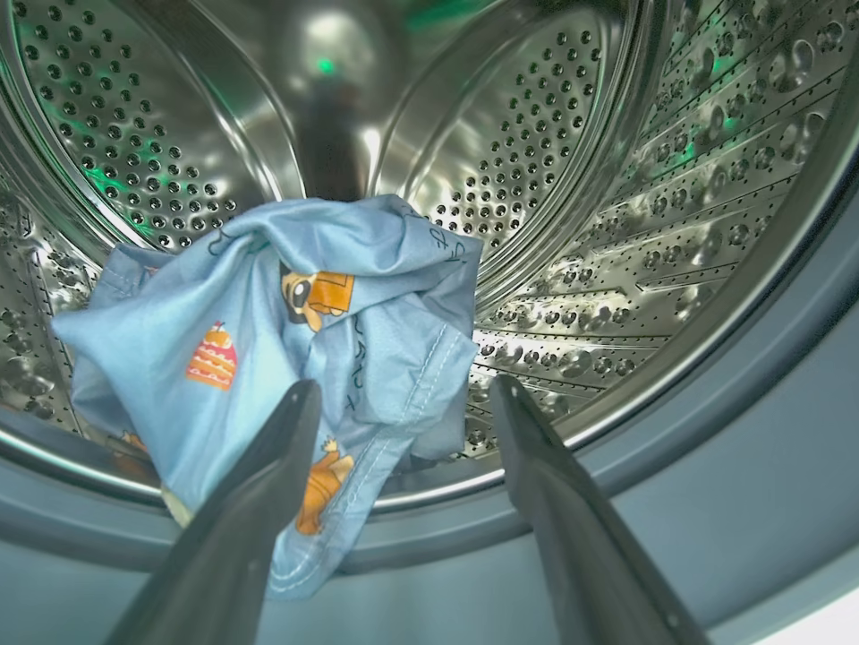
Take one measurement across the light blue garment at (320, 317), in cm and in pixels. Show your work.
Actual span ≈ 11.5 cm
Endpoints: (161, 478), (422, 215)
Span in pixels = √((422 − 161)² + (478 − 215)²) = 371 px
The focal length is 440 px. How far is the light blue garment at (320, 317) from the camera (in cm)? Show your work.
Distance = focal length × actual span ÷ span in pixels = 440 × 11.5 ÷ 371 = 13.6 cm
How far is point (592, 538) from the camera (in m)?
0.060
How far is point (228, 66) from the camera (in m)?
0.303
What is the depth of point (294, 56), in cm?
30.9
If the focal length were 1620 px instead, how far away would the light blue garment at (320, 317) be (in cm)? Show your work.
Distance = focal length × actual span ÷ span in pixels = 1620 × 11.5 ÷ 371 = 50.2 cm
